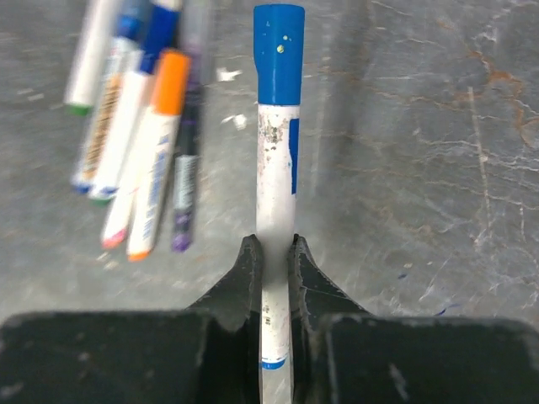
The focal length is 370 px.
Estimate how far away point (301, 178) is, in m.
0.200
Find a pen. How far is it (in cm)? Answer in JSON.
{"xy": [168, 98], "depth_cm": 18.3}
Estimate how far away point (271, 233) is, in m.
0.135
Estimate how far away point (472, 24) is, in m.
0.168
